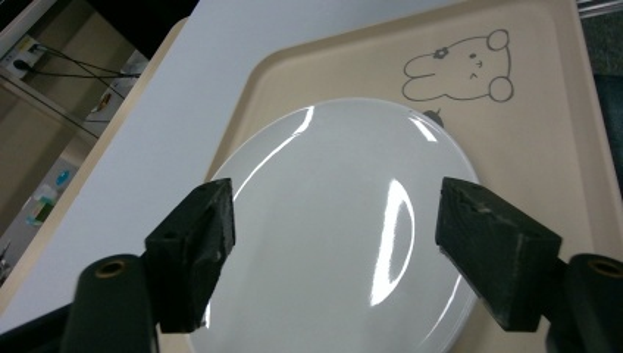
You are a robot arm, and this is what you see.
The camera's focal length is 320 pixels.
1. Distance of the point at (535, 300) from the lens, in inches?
2.7 inches
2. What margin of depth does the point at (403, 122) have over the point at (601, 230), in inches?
3.1 inches
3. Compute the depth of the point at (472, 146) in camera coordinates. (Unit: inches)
7.7 inches
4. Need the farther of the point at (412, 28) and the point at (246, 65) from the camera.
The point at (246, 65)
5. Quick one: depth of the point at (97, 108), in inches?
58.1 inches
